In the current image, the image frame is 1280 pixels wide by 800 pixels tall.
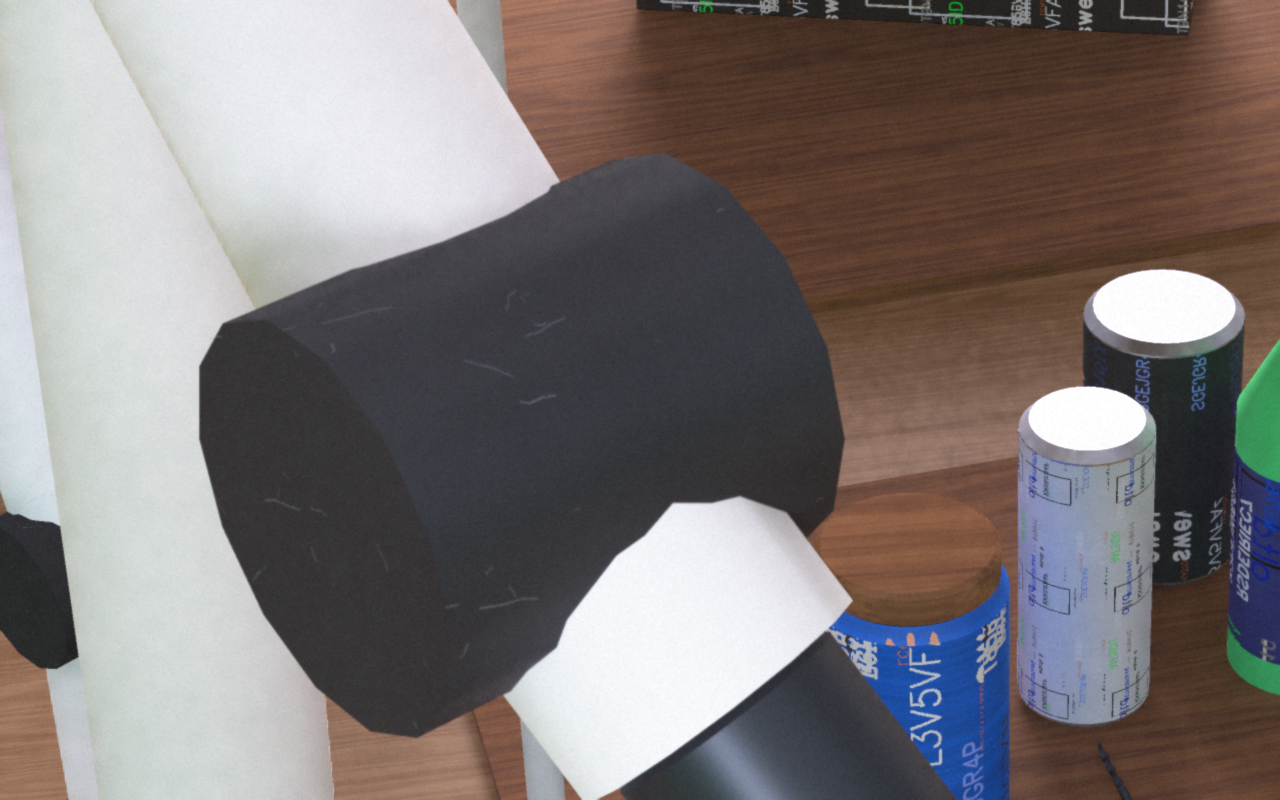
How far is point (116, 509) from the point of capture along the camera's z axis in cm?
102.8

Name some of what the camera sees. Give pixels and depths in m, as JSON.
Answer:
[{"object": "jar", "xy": [930, 628], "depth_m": 1.334}]

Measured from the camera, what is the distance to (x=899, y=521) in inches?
53.73

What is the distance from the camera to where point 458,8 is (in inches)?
44.35

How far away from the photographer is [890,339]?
174.4 cm

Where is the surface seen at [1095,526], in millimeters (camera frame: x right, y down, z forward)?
(176, 49, 1415)

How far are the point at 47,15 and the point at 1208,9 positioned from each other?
22.39 inches

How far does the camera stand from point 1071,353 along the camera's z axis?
1725mm

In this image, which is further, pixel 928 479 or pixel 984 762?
pixel 928 479

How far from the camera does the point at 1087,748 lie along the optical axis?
1462 mm

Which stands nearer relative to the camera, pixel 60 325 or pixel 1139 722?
pixel 60 325

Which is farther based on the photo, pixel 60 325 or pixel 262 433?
pixel 60 325

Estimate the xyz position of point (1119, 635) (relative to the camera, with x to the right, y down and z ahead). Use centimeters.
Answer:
(19.0, 9.3, 144.6)

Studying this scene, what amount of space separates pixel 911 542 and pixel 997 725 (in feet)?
0.263

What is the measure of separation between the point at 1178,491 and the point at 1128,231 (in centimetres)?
30.5

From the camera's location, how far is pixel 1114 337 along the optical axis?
58.82 inches

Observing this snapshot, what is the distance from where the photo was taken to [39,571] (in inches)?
51.14

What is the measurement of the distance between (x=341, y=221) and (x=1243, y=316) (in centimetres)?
79.4
